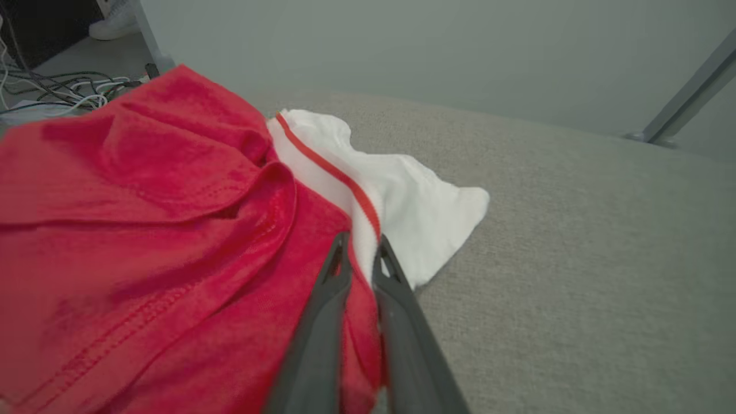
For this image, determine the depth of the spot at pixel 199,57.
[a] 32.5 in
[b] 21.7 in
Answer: b
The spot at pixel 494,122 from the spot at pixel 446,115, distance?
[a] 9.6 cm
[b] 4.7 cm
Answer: b
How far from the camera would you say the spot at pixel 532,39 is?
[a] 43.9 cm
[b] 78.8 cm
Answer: a
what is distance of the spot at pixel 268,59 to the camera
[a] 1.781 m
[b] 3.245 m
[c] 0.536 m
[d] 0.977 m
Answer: c
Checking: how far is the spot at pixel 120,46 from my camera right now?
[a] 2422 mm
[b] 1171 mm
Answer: b
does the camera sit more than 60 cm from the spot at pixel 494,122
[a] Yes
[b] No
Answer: b
